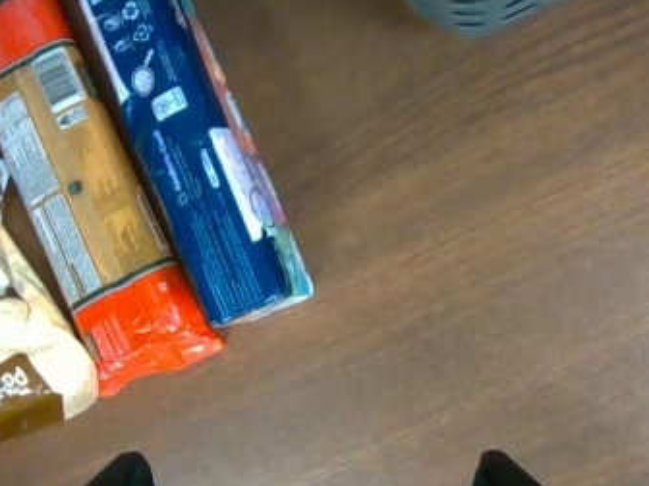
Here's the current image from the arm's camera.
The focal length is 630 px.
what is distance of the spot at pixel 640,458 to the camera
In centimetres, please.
It's about 38.2cm away.
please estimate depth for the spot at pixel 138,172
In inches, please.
Maybe 18.8in.
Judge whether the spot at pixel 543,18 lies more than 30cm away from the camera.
Yes.
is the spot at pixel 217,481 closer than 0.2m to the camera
No.
